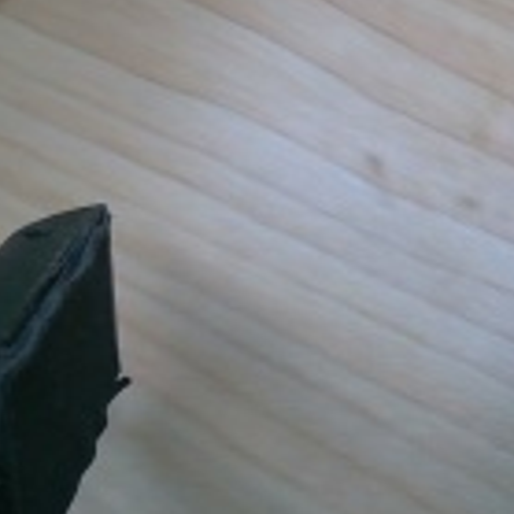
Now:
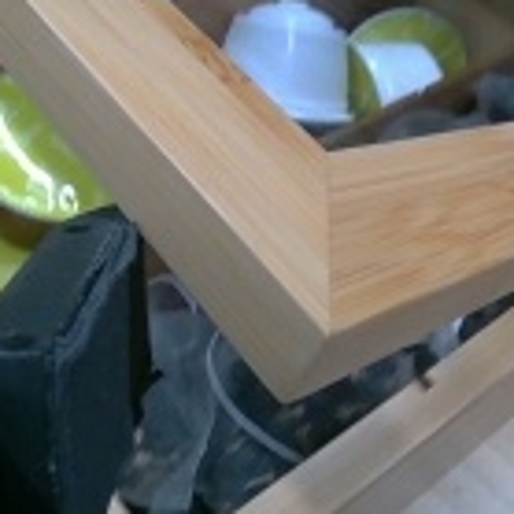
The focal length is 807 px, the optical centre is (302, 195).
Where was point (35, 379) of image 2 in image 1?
on the gripper
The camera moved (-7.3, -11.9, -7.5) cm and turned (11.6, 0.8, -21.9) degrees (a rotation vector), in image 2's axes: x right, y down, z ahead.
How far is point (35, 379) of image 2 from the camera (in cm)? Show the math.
Same point in image 1: it moves with the camera, so can't triangulate
Depth by eye ≈ 6.5 cm
